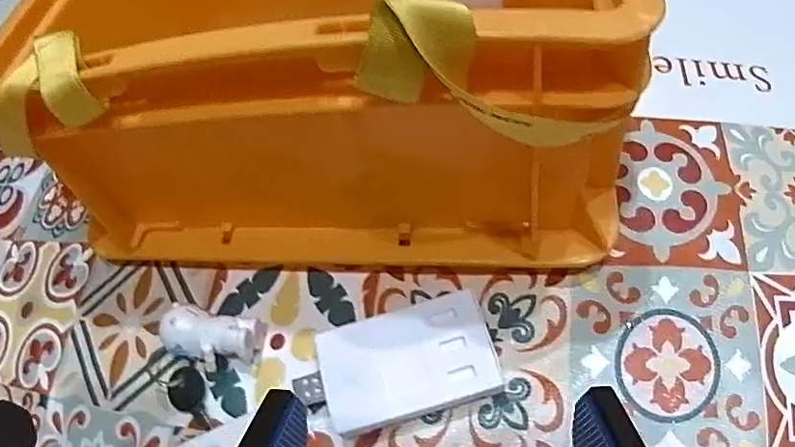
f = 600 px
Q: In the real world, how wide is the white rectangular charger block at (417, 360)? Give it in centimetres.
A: 4.8 centimetres
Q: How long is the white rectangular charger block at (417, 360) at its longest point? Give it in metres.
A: 0.074 metres
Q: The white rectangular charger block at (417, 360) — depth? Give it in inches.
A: 9.9 inches
